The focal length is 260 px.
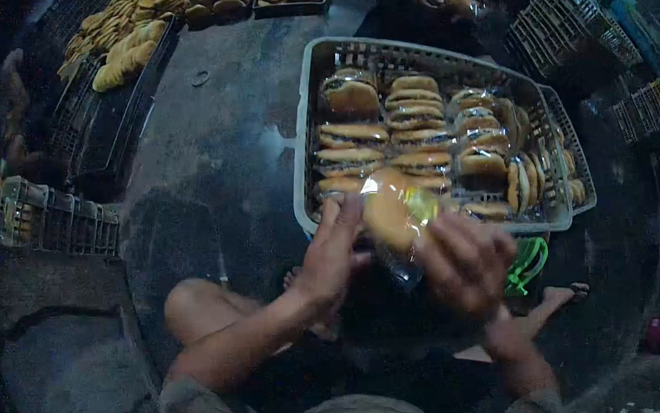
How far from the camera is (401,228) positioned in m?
0.238

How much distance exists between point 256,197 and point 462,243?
0.678 m

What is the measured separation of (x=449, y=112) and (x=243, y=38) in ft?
3.090

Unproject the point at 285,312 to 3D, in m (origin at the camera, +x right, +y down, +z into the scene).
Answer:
(-0.047, 0.106, 0.242)

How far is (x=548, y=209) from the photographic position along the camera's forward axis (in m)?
0.425

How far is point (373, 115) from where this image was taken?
54.8 cm

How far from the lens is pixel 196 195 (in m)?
0.796

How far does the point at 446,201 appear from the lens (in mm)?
462

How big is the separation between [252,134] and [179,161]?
30.1cm

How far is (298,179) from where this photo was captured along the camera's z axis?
0.392 m

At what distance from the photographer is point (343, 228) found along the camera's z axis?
231 mm

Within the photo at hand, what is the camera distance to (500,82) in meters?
0.492

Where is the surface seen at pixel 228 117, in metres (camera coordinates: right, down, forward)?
(-0.375, -0.328, 0.850)

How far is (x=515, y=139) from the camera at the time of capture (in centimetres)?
48.4

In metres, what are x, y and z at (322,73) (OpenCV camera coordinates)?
(-0.021, -0.281, 0.494)
